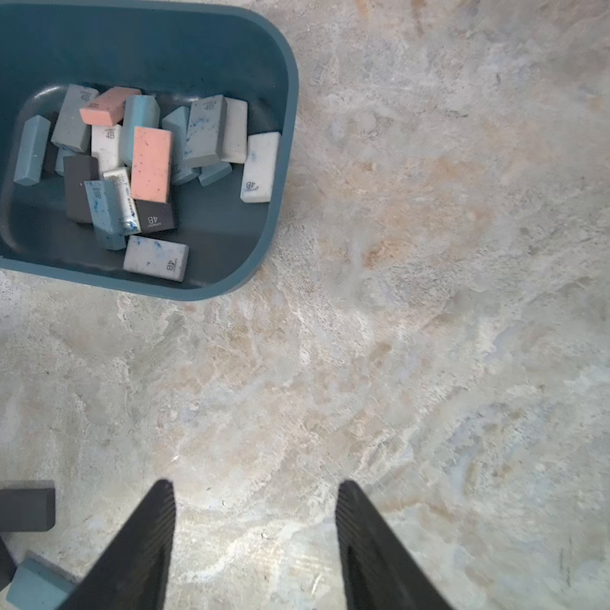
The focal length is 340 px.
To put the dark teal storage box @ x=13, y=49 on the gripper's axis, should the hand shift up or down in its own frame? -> Up.
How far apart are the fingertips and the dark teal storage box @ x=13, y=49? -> ~32.2 centimetres.
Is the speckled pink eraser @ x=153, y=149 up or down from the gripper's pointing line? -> Up.
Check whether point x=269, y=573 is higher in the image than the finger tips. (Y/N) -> N.
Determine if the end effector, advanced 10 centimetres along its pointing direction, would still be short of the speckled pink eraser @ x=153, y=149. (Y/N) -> Y.
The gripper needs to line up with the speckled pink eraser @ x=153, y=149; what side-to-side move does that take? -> Left by 7.2 centimetres.
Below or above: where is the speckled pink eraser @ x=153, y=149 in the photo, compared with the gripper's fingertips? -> Above.
